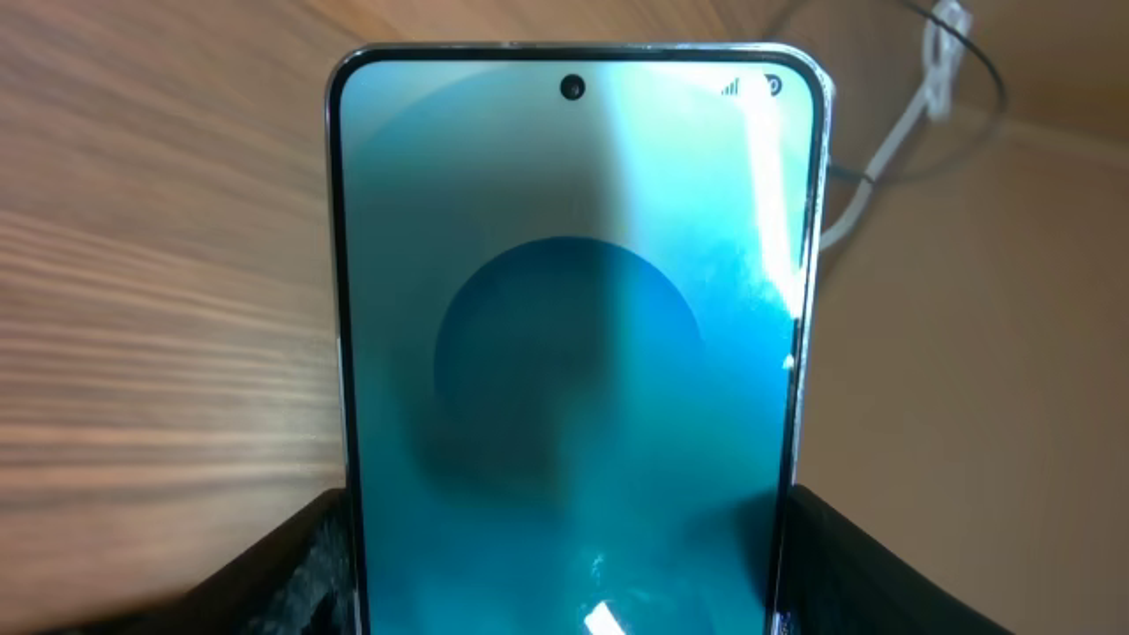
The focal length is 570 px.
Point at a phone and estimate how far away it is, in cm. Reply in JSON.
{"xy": [577, 184], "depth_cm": 7.9}
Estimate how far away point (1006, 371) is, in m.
0.748
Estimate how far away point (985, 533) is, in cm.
72.8
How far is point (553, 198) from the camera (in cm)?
7.9
